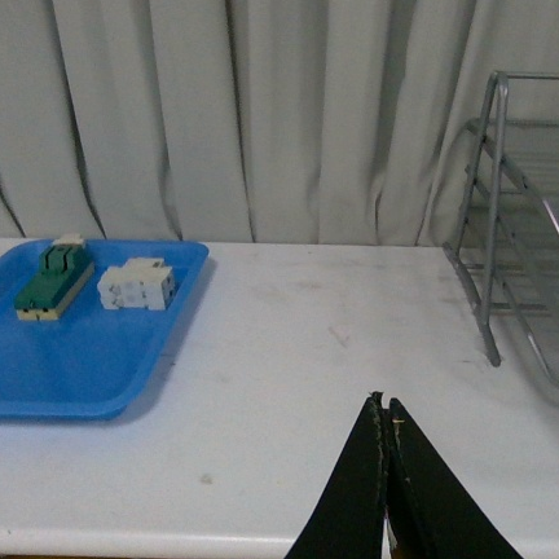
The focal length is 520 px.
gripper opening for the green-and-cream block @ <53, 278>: 58 mm.
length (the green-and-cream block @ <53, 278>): 122 mm.
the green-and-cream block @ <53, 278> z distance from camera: 605 mm.
